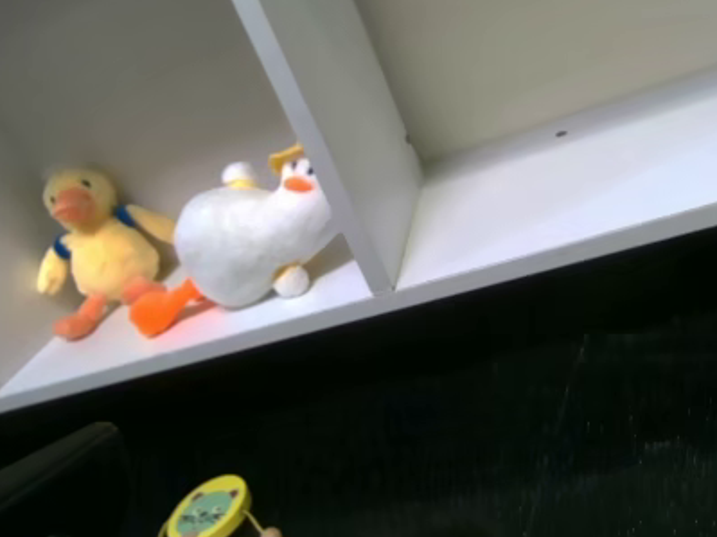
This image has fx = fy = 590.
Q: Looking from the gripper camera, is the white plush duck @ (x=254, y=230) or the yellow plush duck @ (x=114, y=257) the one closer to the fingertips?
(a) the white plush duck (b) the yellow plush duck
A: (a) the white plush duck
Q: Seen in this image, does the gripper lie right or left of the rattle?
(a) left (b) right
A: (b) right
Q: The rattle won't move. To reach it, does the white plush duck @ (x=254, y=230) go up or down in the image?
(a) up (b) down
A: (b) down
